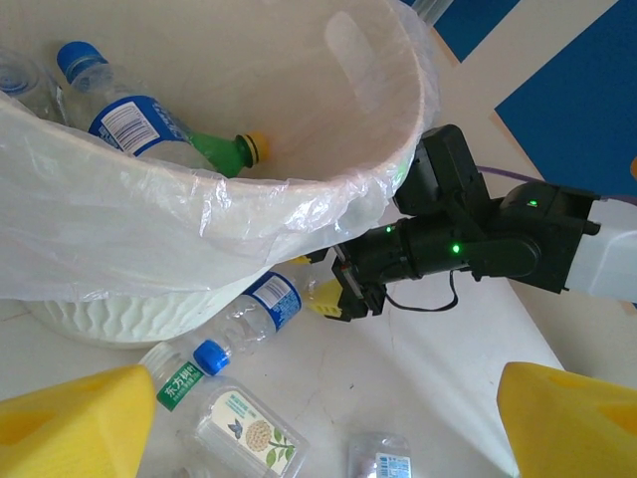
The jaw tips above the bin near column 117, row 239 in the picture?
No.

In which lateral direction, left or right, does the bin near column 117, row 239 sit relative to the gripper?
Going by the photo, left.

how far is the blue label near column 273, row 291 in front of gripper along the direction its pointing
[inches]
That'd be 10.4 in.

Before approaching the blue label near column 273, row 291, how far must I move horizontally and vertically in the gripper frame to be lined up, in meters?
Move 0.050 m left and 0.147 m down.

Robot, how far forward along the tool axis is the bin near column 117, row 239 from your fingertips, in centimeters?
Approx. 6.1 cm.

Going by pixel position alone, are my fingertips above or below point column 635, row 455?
In the image, the fingertips are above point column 635, row 455.

